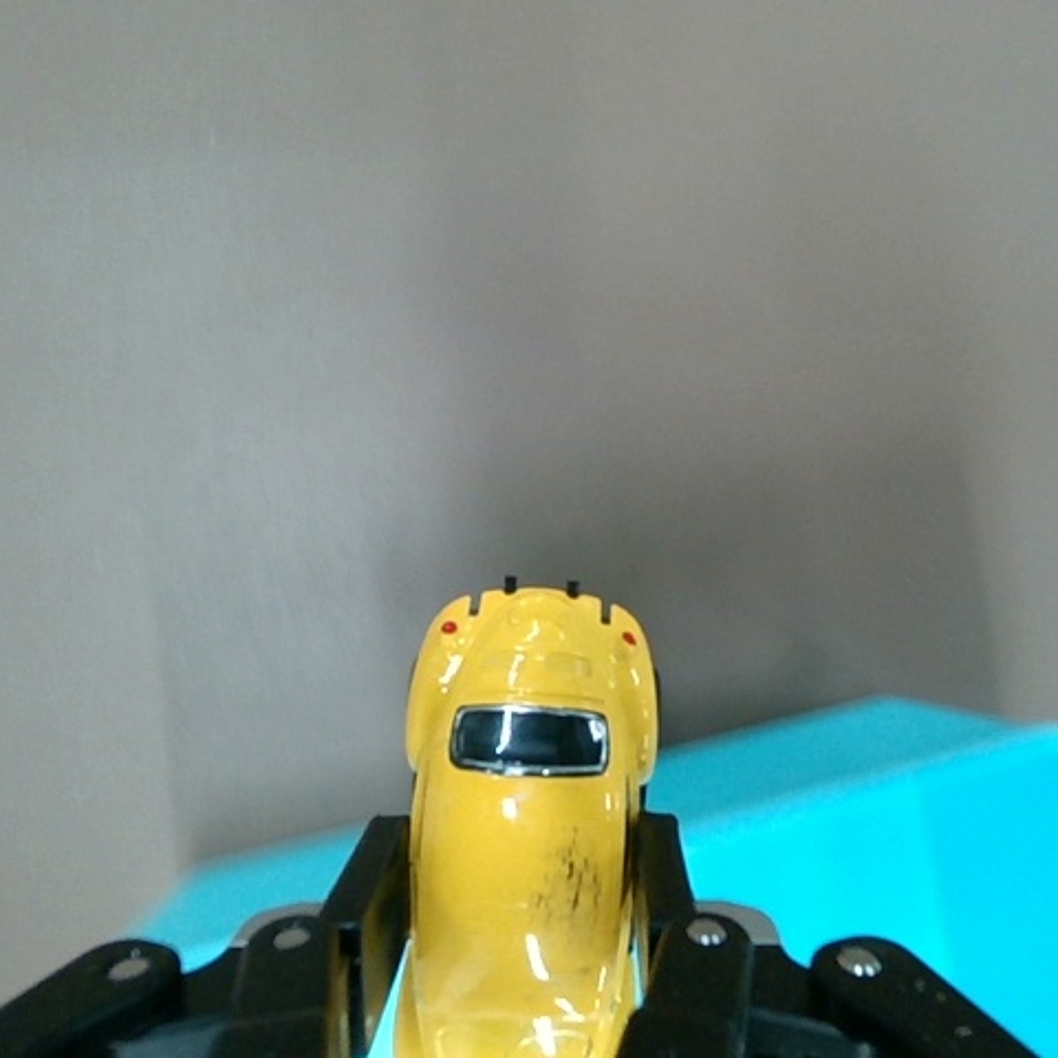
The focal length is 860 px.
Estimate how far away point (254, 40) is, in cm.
31.6
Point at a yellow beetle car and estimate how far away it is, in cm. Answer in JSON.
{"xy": [534, 706], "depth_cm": 13.9}
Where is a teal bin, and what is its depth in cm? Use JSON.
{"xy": [946, 832], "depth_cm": 35.8}
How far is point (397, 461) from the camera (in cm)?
32.6
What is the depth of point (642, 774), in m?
0.15
